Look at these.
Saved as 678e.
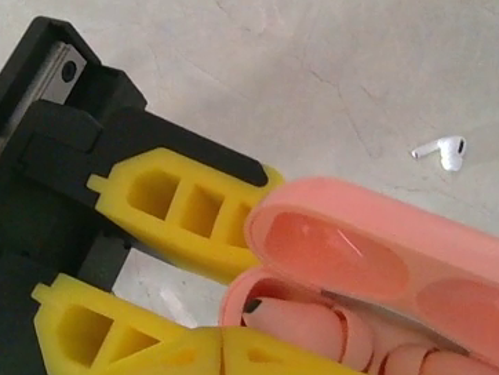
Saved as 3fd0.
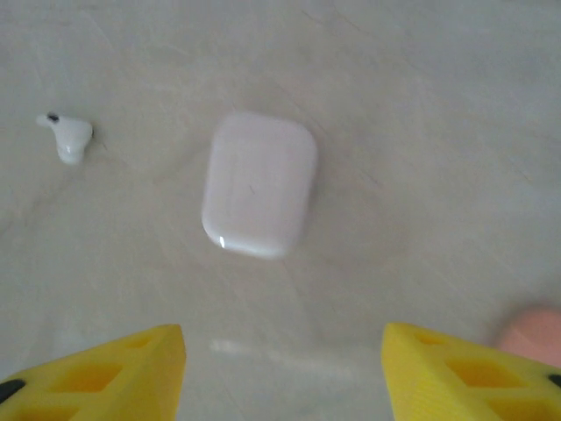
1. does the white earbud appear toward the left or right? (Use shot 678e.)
right
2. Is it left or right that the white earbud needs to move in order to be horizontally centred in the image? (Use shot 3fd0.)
right
